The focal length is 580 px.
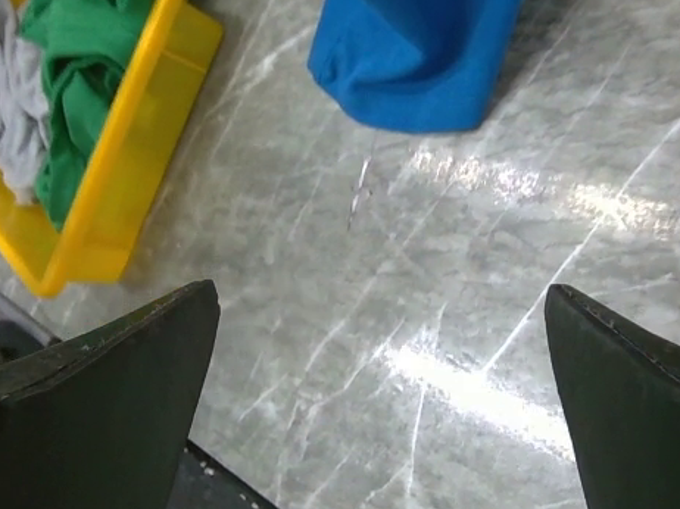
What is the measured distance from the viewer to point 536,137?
0.913ft

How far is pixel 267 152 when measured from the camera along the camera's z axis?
15.66 inches

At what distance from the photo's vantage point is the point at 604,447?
0.344 feet

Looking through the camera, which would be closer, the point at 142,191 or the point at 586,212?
the point at 586,212

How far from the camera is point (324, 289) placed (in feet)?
1.153

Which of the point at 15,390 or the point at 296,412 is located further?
the point at 296,412

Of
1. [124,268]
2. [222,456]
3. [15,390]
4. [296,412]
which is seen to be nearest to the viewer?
[15,390]

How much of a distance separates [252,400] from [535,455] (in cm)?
18.4

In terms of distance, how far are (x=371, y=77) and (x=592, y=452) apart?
25.7 centimetres

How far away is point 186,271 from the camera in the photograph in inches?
17.13

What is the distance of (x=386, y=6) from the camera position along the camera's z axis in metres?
0.254

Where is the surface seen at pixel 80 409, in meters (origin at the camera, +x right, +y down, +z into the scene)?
(-0.039, 0.024, 0.093)

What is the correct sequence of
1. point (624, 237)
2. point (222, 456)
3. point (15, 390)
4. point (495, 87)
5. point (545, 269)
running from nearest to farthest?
point (15, 390) → point (624, 237) → point (545, 269) → point (495, 87) → point (222, 456)

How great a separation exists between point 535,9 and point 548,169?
0.088 metres

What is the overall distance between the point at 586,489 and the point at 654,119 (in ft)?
0.627

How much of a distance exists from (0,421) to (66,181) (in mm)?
433

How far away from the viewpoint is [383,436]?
1.028ft

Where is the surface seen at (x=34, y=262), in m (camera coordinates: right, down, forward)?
(-0.232, 0.005, 0.465)

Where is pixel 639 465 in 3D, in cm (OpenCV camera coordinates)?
(4.8, 3.4, 8.9)

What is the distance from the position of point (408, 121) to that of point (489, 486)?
19.2 cm

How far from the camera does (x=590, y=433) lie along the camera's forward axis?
113 millimetres

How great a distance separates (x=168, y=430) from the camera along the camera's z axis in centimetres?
12.6

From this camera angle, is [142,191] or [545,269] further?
[142,191]
